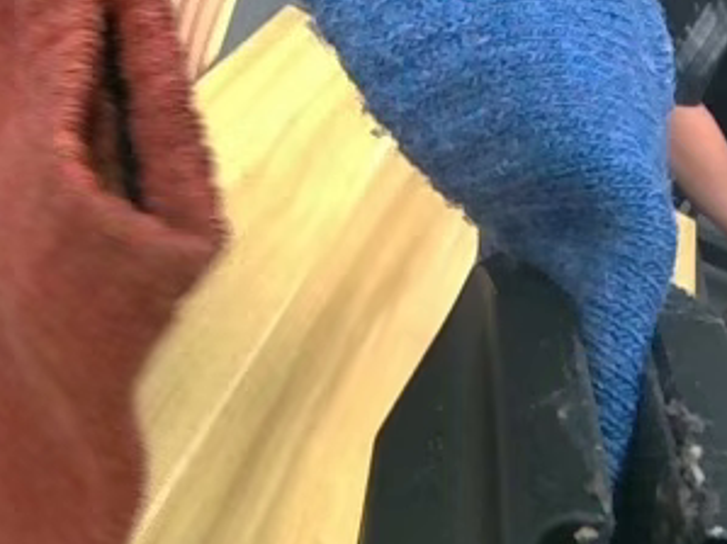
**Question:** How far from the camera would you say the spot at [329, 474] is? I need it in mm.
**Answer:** roughly 372 millimeters

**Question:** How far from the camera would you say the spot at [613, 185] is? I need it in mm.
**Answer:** roughly 74 millimeters

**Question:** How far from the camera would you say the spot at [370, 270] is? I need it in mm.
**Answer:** roughly 484 millimeters

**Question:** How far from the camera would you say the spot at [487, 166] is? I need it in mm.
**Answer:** roughly 78 millimeters

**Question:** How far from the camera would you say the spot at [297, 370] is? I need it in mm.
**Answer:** roughly 415 millimeters

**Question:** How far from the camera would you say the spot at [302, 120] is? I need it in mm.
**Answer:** roughly 578 millimeters

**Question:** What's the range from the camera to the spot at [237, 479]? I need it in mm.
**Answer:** roughly 362 millimeters

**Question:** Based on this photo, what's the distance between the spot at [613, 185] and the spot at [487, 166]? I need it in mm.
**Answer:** roughly 10 millimeters

